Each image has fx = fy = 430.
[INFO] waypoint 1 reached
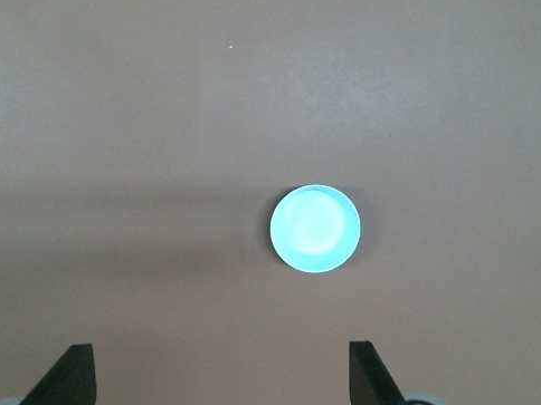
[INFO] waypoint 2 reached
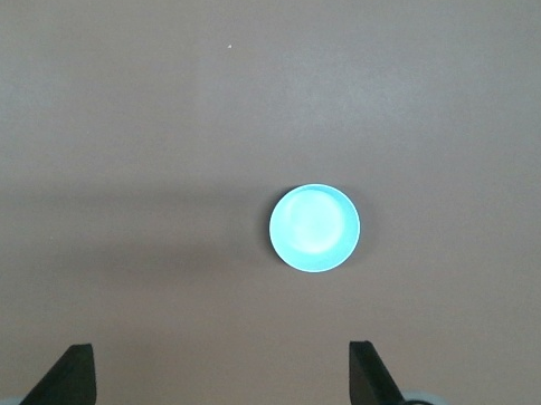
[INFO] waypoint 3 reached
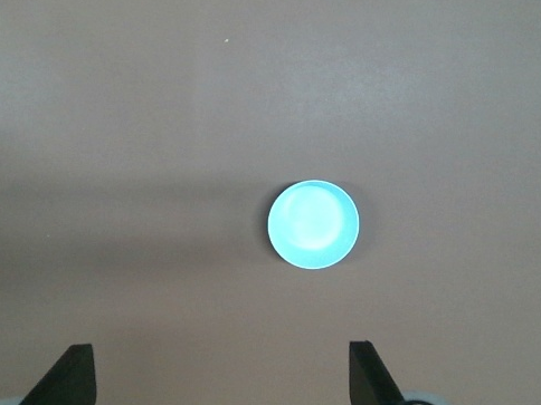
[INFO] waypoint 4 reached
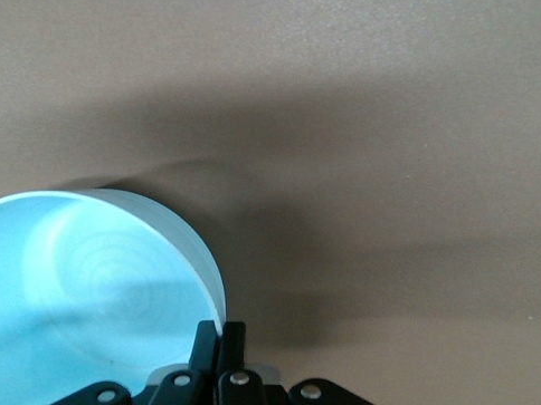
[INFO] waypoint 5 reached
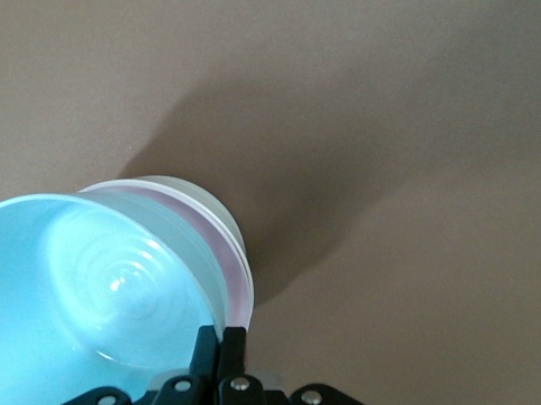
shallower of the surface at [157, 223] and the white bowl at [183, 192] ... the surface at [157, 223]
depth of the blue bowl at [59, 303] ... 0.205 m
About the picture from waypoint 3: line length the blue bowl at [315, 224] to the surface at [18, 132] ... 0.443 m
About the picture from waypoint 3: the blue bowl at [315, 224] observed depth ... 0.610 m
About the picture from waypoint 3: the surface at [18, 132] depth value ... 0.599 m
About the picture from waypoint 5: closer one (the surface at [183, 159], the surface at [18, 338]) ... the surface at [18, 338]
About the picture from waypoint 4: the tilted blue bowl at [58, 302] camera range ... 0.202 m
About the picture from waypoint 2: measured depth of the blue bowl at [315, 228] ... 0.617 m
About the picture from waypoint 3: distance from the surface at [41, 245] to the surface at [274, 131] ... 0.382 m
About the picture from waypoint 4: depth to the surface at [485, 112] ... 0.163 m
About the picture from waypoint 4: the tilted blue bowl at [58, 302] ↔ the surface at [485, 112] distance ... 0.202 m
